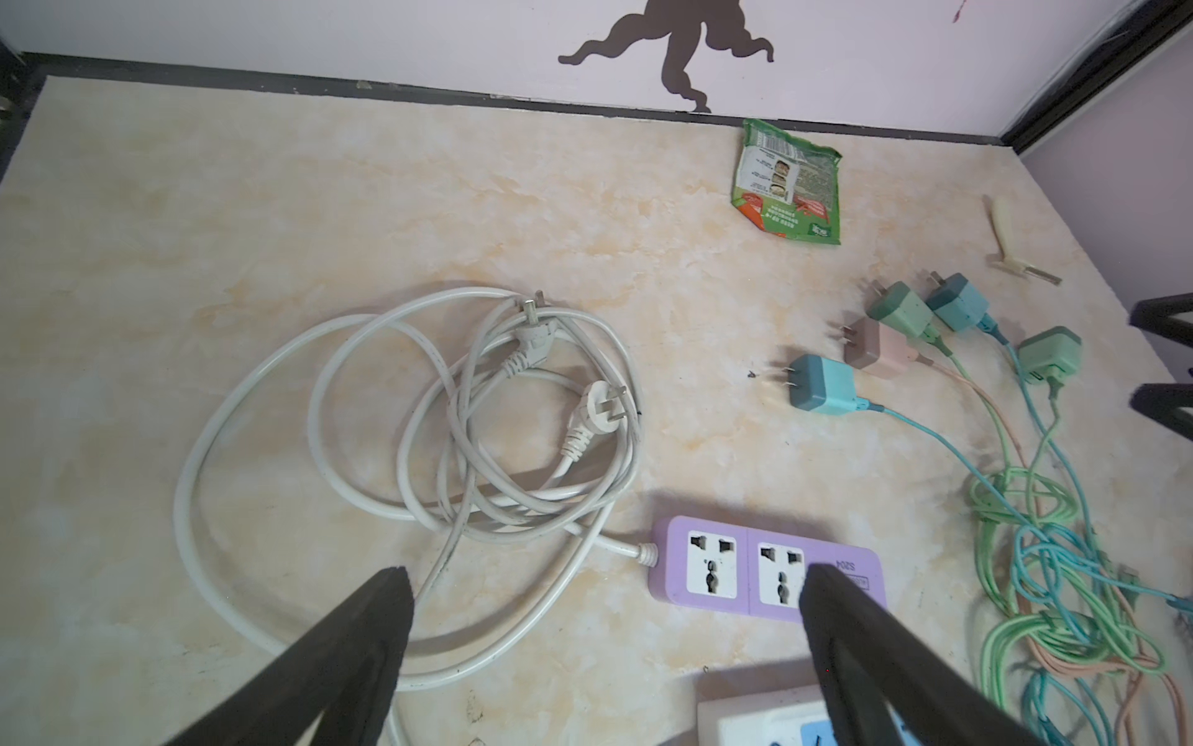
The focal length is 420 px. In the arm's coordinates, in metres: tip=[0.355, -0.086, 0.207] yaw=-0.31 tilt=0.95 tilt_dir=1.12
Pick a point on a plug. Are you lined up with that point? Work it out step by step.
Plug: at (818, 379)
Spot straight below the gripper: (536, 586)
Error right in the image ≈ 0.220 m
Error up in the image ≈ 0.142 m
Image right, in the arm's axes = (cos(yaw), sin(yaw)) = (cos(-0.31), sin(-0.31)) = (0.952, -0.305)
Image up, in the arm's axes = (-sin(yaw), cos(yaw)) = (0.305, 0.952)
Move = error right × image right + error up × image up = 0.220 × (0.952, -0.305) + 0.142 × (0.305, 0.952) = (0.253, 0.068) m
Target = tip + move = (0.355, -0.086) + (0.253, 0.068) = (0.608, -0.018) m
Distance to move = √(0.253² + 0.068²) = 0.262 m
Lined up (within 0.02 m)? 0.262 ≥ 0.02, so no
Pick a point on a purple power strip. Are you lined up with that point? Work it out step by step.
Purple power strip: at (727, 568)
Spot straight below the gripper: (536, 586)
Error right in the image ≈ 0.118 m
Error up in the image ≈ 0.009 m
Image right, in the arm's axes = (cos(yaw), sin(yaw)) = (cos(-0.31), sin(-0.31)) = (0.952, -0.305)
Image up, in the arm's axes = (-sin(yaw), cos(yaw)) = (0.305, 0.952)
Move = error right × image right + error up × image up = 0.118 × (0.952, -0.305) + 0.009 × (0.305, 0.952) = (0.115, -0.027) m
Target = tip + move = (0.355, -0.086) + (0.115, -0.027) = (0.470, -0.113) m
Distance to move = √(0.115² + (-0.027)²) = 0.118 m
Lined up (within 0.02 m)? 0.118 ≥ 0.02, so no
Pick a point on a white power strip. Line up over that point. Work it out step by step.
White power strip: at (777, 718)
Spot straight below the gripper: (536, 586)
Error right in the image ≈ 0.141 m
Error up in the image ≈ -0.064 m
Image right, in the arm's axes = (cos(yaw), sin(yaw)) = (cos(-0.31), sin(-0.31)) = (0.952, -0.305)
Image up, in the arm's axes = (-sin(yaw), cos(yaw)) = (0.305, 0.952)
Move = error right × image right + error up × image up = 0.141 × (0.952, -0.305) + (-0.064) × (0.305, 0.952) = (0.115, -0.104) m
Target = tip + move = (0.355, -0.086) + (0.115, -0.104) = (0.470, -0.190) m
Distance to move = √(0.115² + (-0.104)²) = 0.155 m
Lined up to begin with (within 0.02 m)? 0.155 ≥ 0.02, so no
